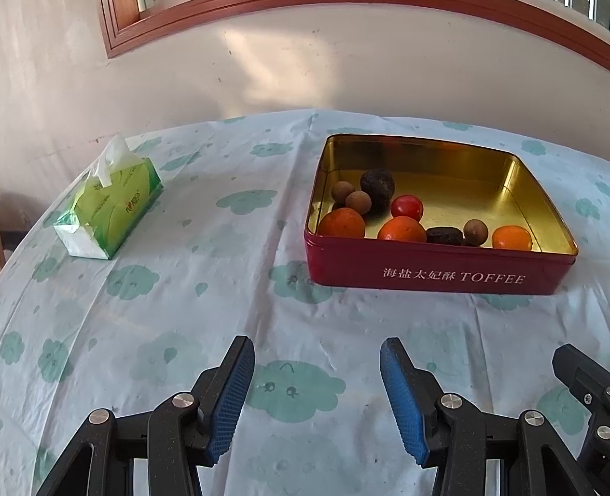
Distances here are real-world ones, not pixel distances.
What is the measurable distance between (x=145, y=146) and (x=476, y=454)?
639 mm

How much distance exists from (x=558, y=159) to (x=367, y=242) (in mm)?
478

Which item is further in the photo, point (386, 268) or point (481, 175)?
point (481, 175)

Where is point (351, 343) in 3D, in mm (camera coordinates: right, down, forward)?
(32, 66, 198)

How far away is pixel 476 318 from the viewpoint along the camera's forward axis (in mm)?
197

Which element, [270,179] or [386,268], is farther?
[270,179]

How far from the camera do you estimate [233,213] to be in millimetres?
314

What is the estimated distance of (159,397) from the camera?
0.577 feet

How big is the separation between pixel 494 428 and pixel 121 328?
0.888 feet

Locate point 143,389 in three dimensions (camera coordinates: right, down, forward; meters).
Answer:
(-0.123, 0.104, 0.180)

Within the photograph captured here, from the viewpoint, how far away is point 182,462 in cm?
5.0

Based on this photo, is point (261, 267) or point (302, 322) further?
point (261, 267)

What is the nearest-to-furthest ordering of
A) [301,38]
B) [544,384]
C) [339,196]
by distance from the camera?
[544,384], [339,196], [301,38]

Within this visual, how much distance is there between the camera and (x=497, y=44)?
40.0cm

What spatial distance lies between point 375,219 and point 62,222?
0.36m

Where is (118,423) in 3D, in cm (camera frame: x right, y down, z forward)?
(-5.6, 5.1, 6.4)

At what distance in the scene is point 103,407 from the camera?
16.8 centimetres

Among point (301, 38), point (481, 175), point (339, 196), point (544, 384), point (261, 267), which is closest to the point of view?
point (544, 384)

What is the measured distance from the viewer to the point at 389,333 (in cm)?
20.0

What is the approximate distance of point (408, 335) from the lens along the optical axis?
0.646 ft

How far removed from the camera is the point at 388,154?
0.33 metres

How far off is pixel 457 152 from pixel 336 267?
0.22 m

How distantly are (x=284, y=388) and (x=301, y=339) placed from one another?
0.04m
